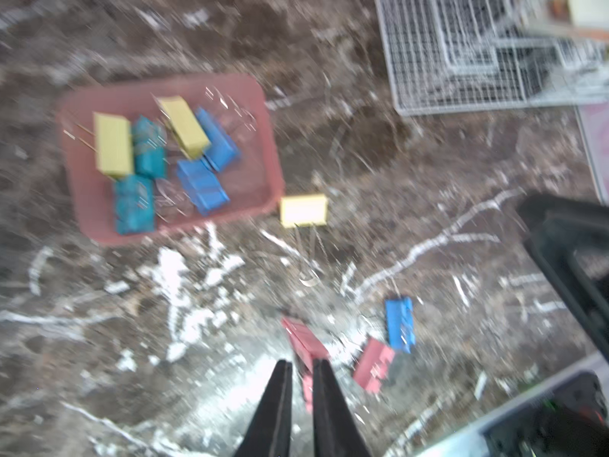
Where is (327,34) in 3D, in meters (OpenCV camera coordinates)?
(0.029, -0.233, 0.327)

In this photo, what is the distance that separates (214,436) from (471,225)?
0.394 m

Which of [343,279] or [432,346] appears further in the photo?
[432,346]

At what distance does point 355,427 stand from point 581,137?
58.5 cm

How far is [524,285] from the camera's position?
0.368 metres

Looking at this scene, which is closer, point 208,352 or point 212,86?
point 208,352

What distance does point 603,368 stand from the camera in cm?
38.9

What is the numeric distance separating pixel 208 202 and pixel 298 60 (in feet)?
0.657

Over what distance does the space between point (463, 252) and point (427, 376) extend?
0.159m

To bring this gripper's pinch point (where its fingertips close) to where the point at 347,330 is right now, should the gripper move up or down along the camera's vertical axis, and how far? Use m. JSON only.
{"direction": "down", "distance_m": 0.063}

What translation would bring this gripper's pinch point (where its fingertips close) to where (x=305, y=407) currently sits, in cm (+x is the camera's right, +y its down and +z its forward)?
(0.1, 13.8, 19.3)

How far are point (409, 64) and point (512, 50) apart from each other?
186mm

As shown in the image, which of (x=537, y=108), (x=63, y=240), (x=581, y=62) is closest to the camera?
(x=63, y=240)

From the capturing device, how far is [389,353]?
29.6 centimetres

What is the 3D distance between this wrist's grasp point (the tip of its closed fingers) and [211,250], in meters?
0.210

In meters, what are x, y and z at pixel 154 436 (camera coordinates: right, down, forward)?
(-0.149, 0.193, 0.253)

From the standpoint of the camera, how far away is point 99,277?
0.829 feet

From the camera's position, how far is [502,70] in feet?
1.259

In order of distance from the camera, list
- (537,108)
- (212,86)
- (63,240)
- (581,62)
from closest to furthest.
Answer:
(63,240)
(212,86)
(581,62)
(537,108)

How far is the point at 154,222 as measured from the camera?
265 millimetres

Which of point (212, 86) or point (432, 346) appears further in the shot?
point (432, 346)

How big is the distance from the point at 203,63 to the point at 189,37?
0.031 m

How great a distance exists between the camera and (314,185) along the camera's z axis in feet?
1.014

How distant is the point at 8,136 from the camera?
0.801 ft

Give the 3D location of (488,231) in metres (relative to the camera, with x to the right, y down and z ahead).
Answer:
(0.258, 0.004, 0.361)

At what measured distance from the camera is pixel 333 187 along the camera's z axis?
314mm

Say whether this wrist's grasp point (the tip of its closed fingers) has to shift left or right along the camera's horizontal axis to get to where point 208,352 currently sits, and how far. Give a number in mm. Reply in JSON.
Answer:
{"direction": "left", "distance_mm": 101}
